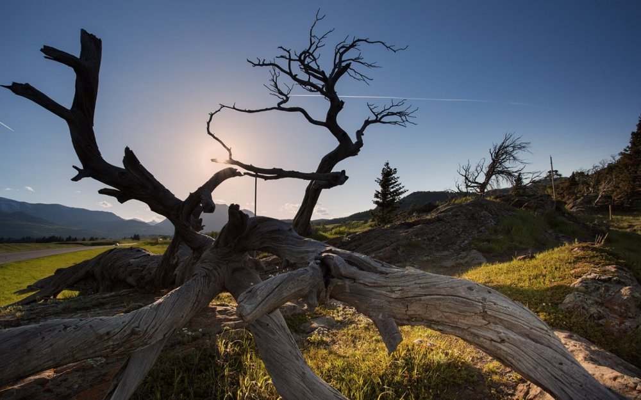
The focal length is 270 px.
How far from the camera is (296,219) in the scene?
7.68 meters

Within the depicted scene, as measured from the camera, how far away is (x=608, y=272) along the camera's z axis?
18.5ft

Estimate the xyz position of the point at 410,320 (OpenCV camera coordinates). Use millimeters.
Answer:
(928, 1249, 2771)

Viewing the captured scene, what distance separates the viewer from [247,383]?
375 cm

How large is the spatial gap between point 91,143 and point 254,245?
3.98 m

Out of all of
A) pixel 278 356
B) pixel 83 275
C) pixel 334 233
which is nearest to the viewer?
pixel 278 356

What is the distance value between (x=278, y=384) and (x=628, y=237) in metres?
24.8

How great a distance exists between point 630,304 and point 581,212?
39.9 meters

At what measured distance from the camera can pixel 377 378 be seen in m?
3.78

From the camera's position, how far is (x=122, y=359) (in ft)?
13.8

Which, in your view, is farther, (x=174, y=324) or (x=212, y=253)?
(x=212, y=253)

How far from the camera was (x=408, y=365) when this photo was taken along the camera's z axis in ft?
13.2

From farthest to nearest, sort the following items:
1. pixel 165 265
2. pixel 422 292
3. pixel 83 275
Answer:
pixel 83 275 > pixel 165 265 > pixel 422 292

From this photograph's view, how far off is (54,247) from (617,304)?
2486 inches

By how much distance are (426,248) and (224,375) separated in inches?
425

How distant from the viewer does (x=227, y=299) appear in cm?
799

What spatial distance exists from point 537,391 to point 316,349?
3.12 metres

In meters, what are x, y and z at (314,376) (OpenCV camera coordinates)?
(-0.07, 2.04, 3.11)

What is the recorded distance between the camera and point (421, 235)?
13.5 metres

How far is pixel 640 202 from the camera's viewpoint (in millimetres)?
35812

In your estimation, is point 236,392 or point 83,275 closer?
point 236,392

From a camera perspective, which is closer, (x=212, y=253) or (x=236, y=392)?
(x=236, y=392)

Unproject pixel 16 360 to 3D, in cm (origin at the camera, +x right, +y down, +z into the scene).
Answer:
(-259, 137, 229)
